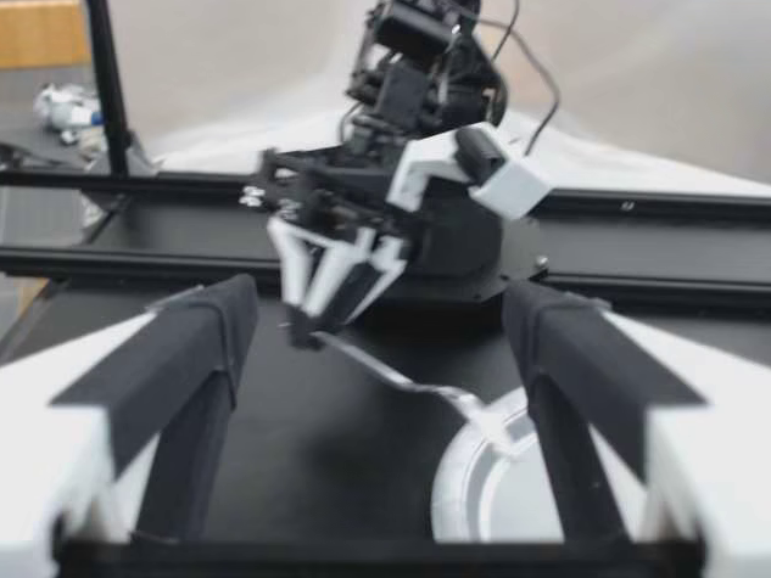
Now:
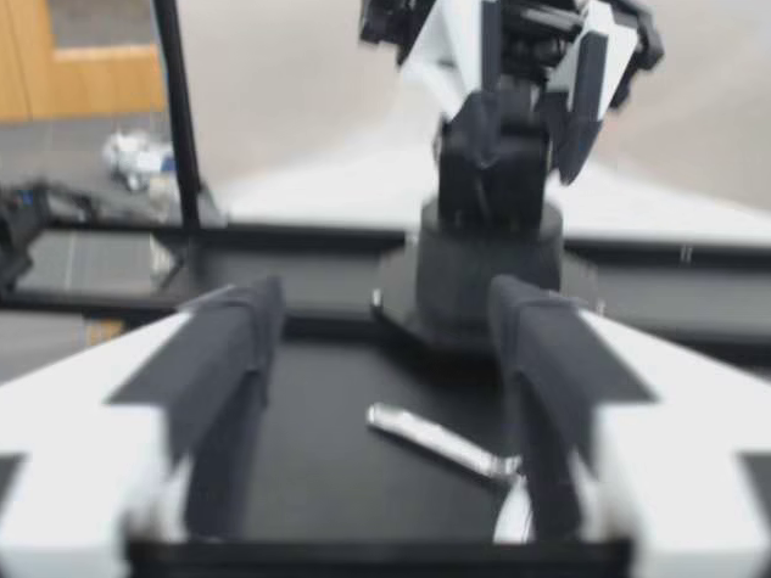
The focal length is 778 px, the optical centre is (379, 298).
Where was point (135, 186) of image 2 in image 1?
[69, 140]
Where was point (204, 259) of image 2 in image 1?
[135, 213]
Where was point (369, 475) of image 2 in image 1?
[305, 432]
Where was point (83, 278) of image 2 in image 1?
[16, 237]
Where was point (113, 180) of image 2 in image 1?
[46, 134]
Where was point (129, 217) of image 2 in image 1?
[53, 166]
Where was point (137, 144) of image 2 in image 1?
[70, 98]
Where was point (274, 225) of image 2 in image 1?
[209, 178]
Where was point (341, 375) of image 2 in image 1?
[277, 331]
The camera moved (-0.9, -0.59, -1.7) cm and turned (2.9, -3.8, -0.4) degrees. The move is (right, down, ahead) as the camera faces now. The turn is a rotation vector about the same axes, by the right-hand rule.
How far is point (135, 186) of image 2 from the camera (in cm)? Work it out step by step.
In image 1: (69, 140)
Lens distortion: small
Without the rotation = (69, 140) rotated by (-2.9, 3.8, 0.4) degrees = (131, 182)
Disparity in x = 131 - 135 = -4 px, too small to triangulate
Estimated depth: about 279.9 cm
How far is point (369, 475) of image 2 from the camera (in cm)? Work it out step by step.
In image 1: (305, 432)
Lens distortion: small
Without the rotation = (305, 432) rotated by (-2.9, 3.8, 0.4) degrees = (355, 472)
Disparity in x = 355 - 369 = -14 px
Pixels from centre = 355 - 379 = -24 px
Depth = (focal length * move right - pixels from centre * move ahead) / disparity = (778 * (-0.9) - (-24) * (-1.7)) / (-14) = (-700.2 - 40.8) / (-14) = -741 / (-14) = 52.9 cm
